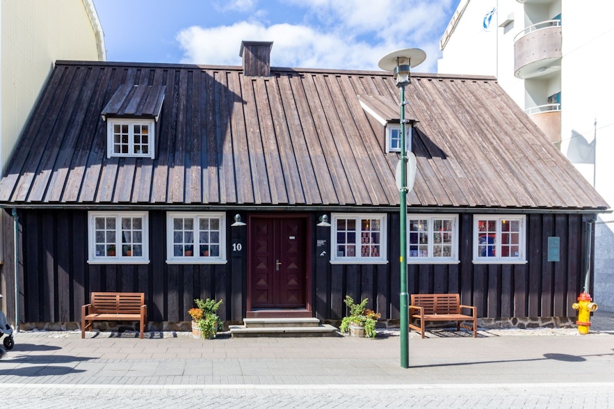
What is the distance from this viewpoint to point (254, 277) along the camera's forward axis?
12.5 m

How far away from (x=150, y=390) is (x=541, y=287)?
31.1ft

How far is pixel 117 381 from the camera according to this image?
308 inches

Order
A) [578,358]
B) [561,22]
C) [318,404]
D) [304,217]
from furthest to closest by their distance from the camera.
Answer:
[561,22] → [304,217] → [578,358] → [318,404]

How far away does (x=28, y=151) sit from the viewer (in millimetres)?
12227

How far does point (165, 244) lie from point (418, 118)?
7624 mm

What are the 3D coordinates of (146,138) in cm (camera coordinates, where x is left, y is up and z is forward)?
(380, 155, 1293)

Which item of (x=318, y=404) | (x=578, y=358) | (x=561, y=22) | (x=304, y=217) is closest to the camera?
(x=318, y=404)

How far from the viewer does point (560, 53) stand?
738 inches

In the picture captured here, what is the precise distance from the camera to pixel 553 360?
9859 millimetres

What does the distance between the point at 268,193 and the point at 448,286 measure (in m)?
4.70

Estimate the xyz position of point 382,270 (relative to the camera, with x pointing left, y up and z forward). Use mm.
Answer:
(-1703, -1506, 12398)

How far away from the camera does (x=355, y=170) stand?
12.9 metres

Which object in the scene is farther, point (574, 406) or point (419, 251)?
point (419, 251)

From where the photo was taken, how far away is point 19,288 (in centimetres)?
1133

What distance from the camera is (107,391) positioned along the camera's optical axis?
24.0ft

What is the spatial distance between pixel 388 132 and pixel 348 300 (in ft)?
14.4

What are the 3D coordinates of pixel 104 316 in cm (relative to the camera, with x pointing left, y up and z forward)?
(407, -226, 1099)

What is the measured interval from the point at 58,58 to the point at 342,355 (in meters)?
12.1

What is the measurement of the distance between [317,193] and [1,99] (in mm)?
6935

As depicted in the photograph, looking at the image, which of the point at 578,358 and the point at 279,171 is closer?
the point at 578,358

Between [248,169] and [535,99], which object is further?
[535,99]

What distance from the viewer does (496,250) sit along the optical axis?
42.1 feet
